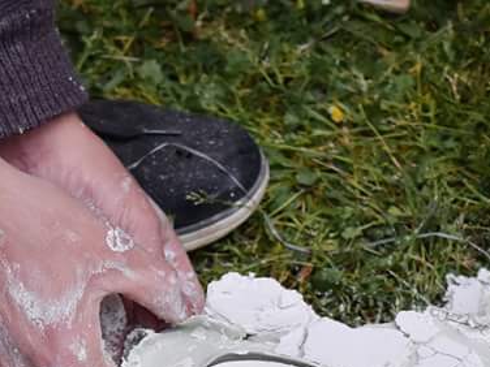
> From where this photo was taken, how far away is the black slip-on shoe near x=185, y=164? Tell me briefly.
It's about 4.4 feet away.
